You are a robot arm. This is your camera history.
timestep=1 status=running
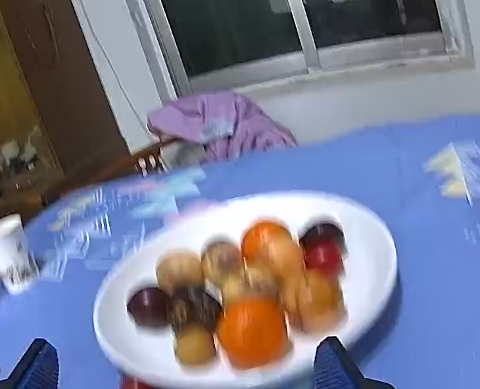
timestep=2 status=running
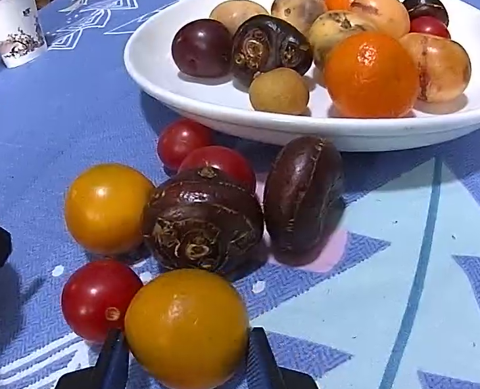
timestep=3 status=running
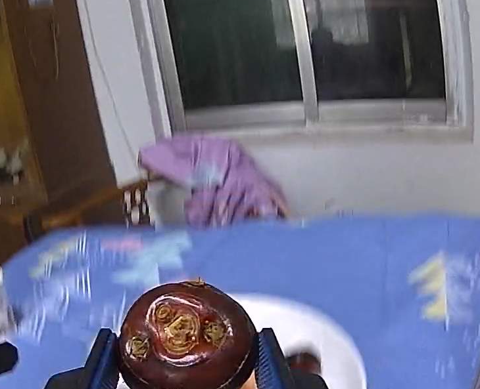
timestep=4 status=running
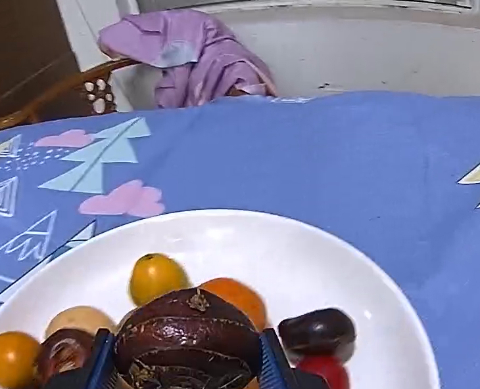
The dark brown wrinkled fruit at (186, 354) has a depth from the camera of 9.9 cm.
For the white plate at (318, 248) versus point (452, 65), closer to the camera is the white plate at (318, 248).
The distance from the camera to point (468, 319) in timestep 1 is 25.3 cm.
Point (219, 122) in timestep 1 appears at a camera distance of 120.3 cm.
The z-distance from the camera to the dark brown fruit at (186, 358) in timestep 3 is 10.6 cm.
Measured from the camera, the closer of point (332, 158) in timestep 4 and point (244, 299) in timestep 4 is point (244, 299) in timestep 4.
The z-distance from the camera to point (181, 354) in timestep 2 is 10.3 cm.
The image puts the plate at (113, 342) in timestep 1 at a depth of 28.9 cm.
